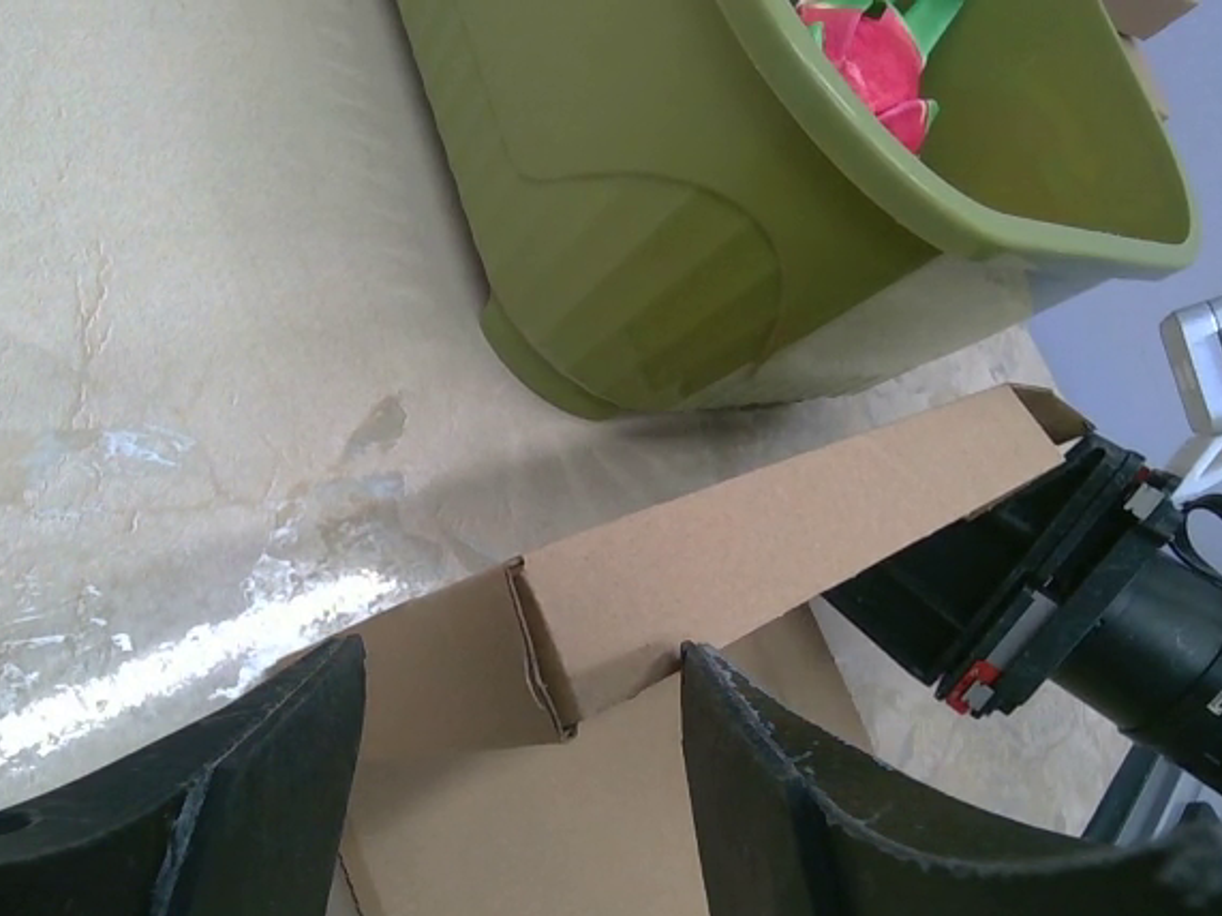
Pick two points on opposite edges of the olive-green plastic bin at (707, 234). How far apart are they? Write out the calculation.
Physical size ≈ 28.6 cm
Edge pixels: (465, 208), (1190, 208)
Apparent size = 1190 - 465 = 725 px
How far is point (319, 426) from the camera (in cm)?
27.6
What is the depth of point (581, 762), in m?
0.287
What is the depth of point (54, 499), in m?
0.225
